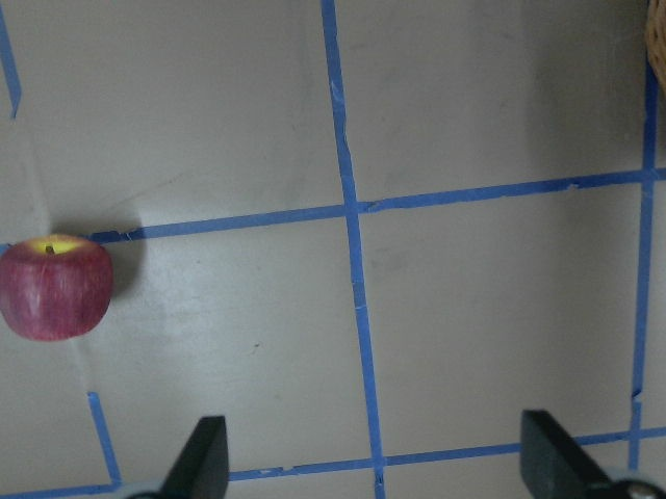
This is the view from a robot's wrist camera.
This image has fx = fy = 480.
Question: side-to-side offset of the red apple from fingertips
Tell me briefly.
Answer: 20.6 centimeters left to line up with the red apple.

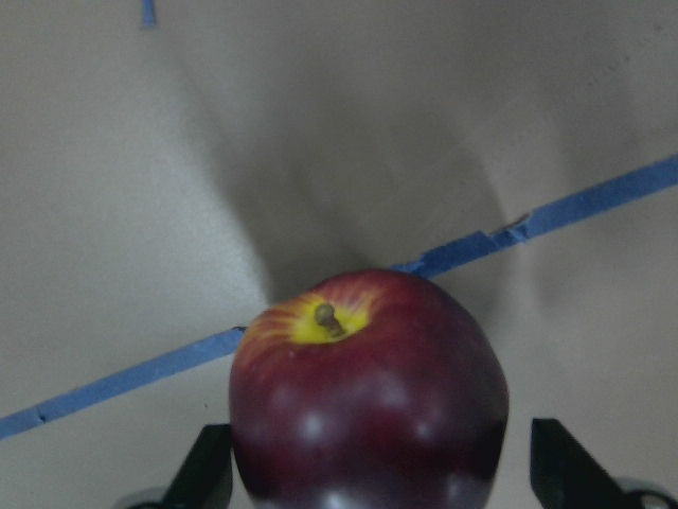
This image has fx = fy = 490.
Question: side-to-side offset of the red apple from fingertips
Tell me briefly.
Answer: 0.5 centimeters left to line up with the red apple.

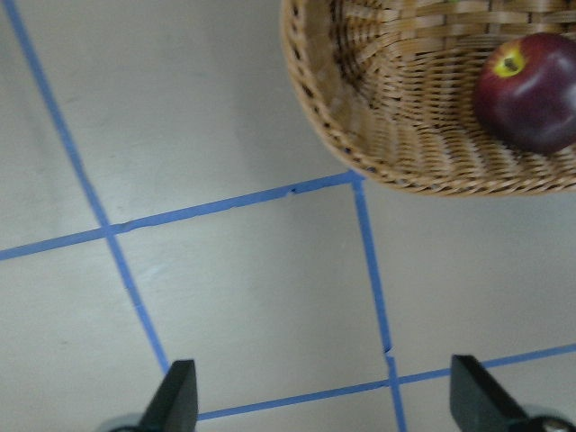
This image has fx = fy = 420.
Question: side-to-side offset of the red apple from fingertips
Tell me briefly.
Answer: 15.1 centimeters right to line up with the red apple.

